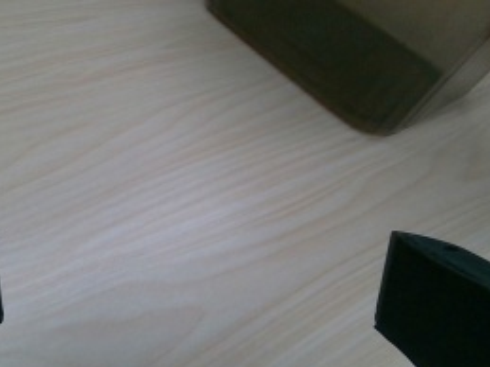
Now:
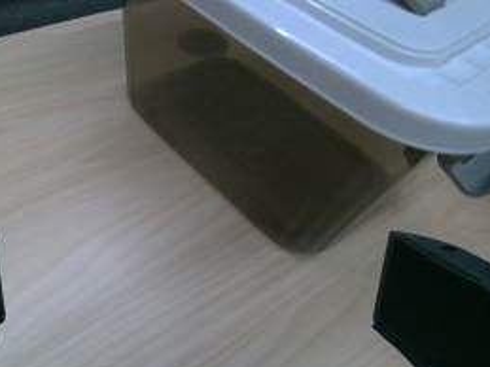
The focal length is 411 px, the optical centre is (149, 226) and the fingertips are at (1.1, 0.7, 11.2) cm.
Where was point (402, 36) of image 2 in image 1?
out of view
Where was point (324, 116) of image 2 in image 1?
out of view
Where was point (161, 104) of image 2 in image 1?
[237, 6]
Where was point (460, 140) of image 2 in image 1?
out of view
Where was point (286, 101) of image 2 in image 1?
out of view
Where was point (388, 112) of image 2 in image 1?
out of view
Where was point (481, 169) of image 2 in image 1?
out of view
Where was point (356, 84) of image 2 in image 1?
out of view
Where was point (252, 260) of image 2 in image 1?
[323, 136]
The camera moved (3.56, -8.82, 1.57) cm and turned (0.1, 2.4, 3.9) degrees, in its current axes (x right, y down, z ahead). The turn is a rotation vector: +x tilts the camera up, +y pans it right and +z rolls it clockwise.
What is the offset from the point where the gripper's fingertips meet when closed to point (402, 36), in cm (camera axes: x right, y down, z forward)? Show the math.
Match in image 1: out of view, so can't triangulate
Estimated depth ≈ 16.6 cm
Right of the camera = (x − centre x) × depth ÷ focal length = (402 − 149) × 16.6 ÷ 411 = 10.2 cm
Down from the camera = (y − centre y) × depth ÷ focal length = (36 − 226) × 16.6 ÷ 411 = -7.7 cm
Offset = (right, down, depth) − fingertips = (10.2, -7.7, 16.6) − (1.1, 0.7, 11.2) = (9.1, -8.4, 5.4) cm
Is that point where the fingertips would close? no
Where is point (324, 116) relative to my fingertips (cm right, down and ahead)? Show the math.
Match in image 1: out of view, so can't triangulate
Estimated depth ≈ 18.8 cm
Right of the camera = (x − centre x) × depth ÷ focal length = (324 − 149) × 18.8 ÷ 411 = 8.0 cm
Down from the camera = (y − centre y) × depth ÷ focal length = (116 − 226) × 18.8 ÷ 411 = -5.0 cm
Offset = (right, down, depth) − fingertips = (8.0, -5.0, 18.8) − (1.1, 0.7, 11.2) = (6.9, -5.7, 7.6) cm
Is that point where the fingertips would close? no
